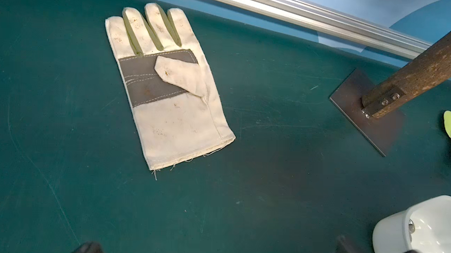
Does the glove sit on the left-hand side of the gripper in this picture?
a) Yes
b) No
a
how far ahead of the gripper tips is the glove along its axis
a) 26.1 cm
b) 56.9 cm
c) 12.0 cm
a
